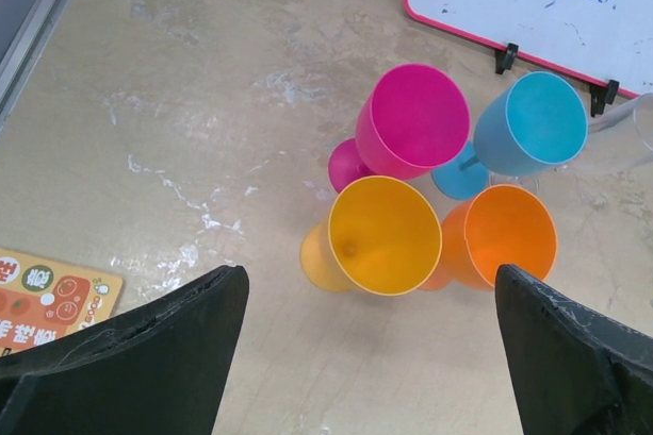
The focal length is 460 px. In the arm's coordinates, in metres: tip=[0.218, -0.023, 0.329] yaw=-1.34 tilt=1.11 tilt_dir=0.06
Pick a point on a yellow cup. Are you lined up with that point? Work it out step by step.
Yellow cup: pixel (372, 248)
Spot straight below the gripper: (277, 300)
Gap right in the picture ~ 0.075 m
Gap up in the picture ~ 0.046 m
Picture right, in the arm's axes = (cos(yaw), sin(yaw)) = (cos(-1.34), sin(-1.34)) = (0.229, -0.973)
Picture up, in the arm's axes = (-sin(yaw), cos(yaw)) = (0.973, 0.229)
Move = gap right * picture right + gap up * picture up = 0.075 * (0.229, -0.973) + 0.046 * (0.973, 0.229) = (0.062, -0.062) m
New position = tip + move = (0.218, -0.023) + (0.062, -0.062) = (0.280, -0.085) m
Distance to move = sqrt(0.062**2 + (-0.062)**2) = 0.088 m
Lined up (within 0.02 m)? 0.088 >= 0.02, so no
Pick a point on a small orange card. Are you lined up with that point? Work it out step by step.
Small orange card: pixel (33, 299)
Spot straight below the gripper: (277, 300)
Gap right in the picture ~ -0.197 m
Gap up in the picture ~ -0.003 m
Picture right, in the arm's axes = (cos(yaw), sin(yaw)) = (cos(-1.34), sin(-1.34)) = (0.229, -0.973)
Picture up, in the arm's axes = (-sin(yaw), cos(yaw)) = (0.973, 0.229)
Move = gap right * picture right + gap up * picture up = -0.197 * (0.229, -0.973) + (-0.003) * (0.973, 0.229) = (-0.048, 0.191) m
New position = tip + move = (0.218, -0.023) + (-0.048, 0.191) = (0.170, 0.168) m
Distance to move = sqrt((-0.048)**2 + 0.191**2) = 0.197 m
Lined up (within 0.02 m)? 0.197 >= 0.02, so no
